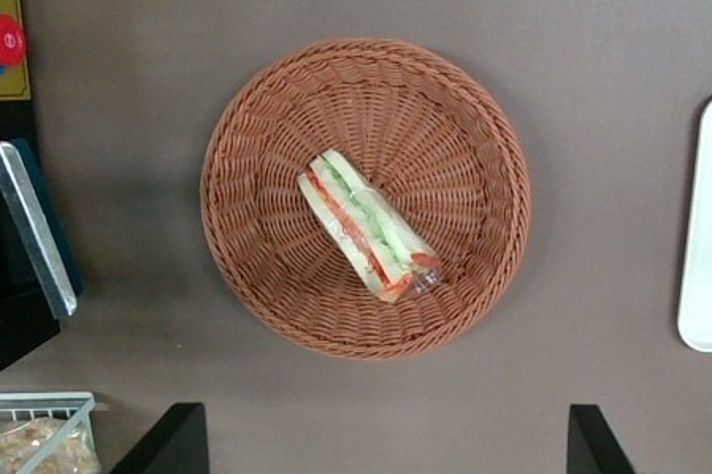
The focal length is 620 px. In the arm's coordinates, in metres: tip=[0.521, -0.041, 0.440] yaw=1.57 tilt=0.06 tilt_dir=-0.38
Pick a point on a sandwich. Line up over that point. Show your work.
Sandwich: pixel (370, 225)
Where the gripper would land: (433, 171)
Gap right in the image ≈ -0.051 m
Gap up in the image ≈ -0.033 m
Image right, in the arm's axes = (cos(yaw), sin(yaw)) = (cos(1.57), sin(1.57)) = (0.001, 1.000)
Image up, in the arm's axes = (-sin(yaw), cos(yaw)) = (-1.000, 0.001)
Move = gap right * image right + gap up * image up = -0.051 * (0.001, 1.000) + (-0.033) * (-1.000, 0.001) = (0.033, -0.051) m
Target = tip + move = (0.521, -0.041) + (0.033, -0.051) = (0.554, -0.092) m
Distance to move = sqrt(0.033^2 + (-0.051)^2) = 0.061 m
Lined up already (within 0.02 m)? 0.061 >= 0.02, so no
